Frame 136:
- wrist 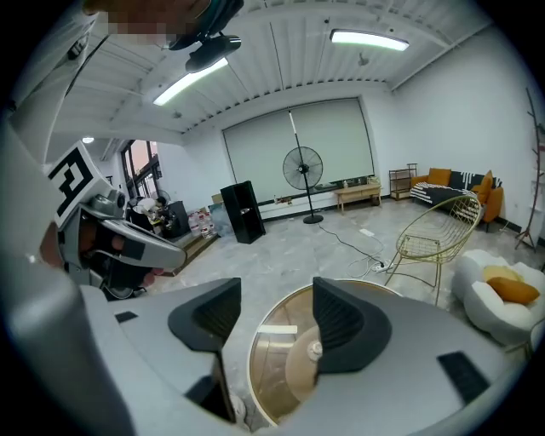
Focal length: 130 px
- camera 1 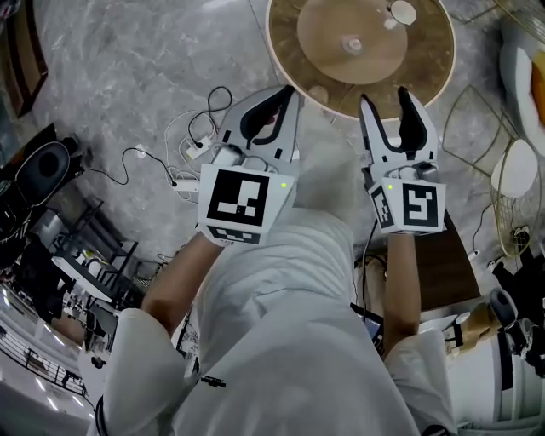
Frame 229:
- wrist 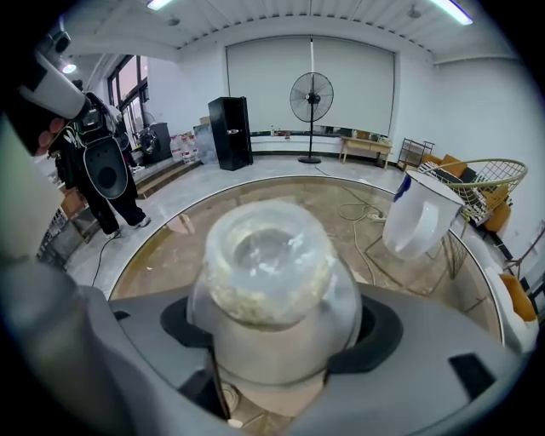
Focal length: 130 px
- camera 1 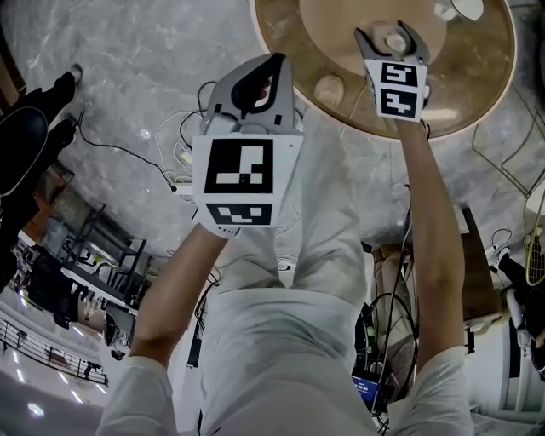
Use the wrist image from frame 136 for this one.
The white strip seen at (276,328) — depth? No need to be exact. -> 0.4 m
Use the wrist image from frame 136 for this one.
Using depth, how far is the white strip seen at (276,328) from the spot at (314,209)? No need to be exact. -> 2.8 m
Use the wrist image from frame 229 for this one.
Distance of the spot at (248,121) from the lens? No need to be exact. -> 1.6 m
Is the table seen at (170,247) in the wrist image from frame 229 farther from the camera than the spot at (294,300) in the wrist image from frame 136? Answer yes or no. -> no
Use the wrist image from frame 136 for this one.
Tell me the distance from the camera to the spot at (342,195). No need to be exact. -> 2.3 m
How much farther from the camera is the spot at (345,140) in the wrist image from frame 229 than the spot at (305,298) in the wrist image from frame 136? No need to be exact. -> 1.4 m
